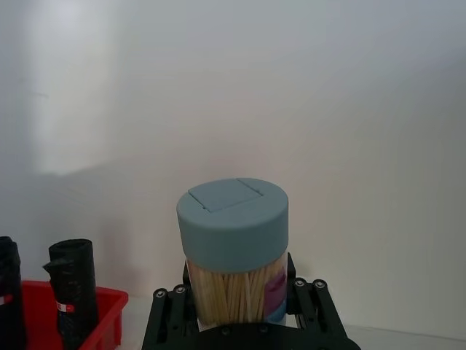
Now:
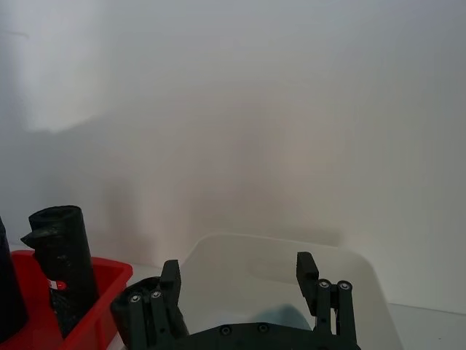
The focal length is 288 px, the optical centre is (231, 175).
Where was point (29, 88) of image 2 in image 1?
[43, 137]
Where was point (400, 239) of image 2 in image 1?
[352, 269]
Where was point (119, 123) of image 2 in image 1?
[121, 169]
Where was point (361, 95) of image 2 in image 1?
[317, 154]
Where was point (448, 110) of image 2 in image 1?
[381, 167]
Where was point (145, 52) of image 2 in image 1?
[147, 113]
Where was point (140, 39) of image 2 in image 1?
[144, 103]
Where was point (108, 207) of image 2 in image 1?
[104, 241]
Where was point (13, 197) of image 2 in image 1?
[13, 232]
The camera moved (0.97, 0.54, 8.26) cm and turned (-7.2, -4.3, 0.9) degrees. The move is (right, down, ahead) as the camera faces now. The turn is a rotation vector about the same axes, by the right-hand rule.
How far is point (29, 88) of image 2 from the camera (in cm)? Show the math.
Same point in image 1: (43, 137)
Lens distortion: small
Corrected for the turn = (43, 137) rotated by (7.2, 4.3, -0.9) degrees = (68, 105)
Parallax in x = 68 - 29 = 39 px
Pixels from centre = 68 - 231 = -163 px
Depth = (focal length * move right - pixels from centre * move ahead) / parallax = (288 * 0.97 - (-163) * 8.26) / 39 = (279.36 - (-1346.38)) / 39 = 1625.74 / 39 = 41.7 cm
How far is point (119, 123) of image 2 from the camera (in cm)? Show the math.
Same point in image 1: (121, 169)
Lens distortion: small
Corrected for the turn = (121, 169) rotated by (7.2, 4.3, -0.9) degrees = (144, 135)
Parallax in x = 144 - 119 = 25 px
Pixels from centre = 144 - 231 = -87 px
Depth = (focal length * move right - pixels from centre * move ahead) / parallax = (288 * 0.97 - (-87) * 8.26) / 25 = (279.36 - (-718.62)) / 25 = 997.98 / 25 = 39.9 cm
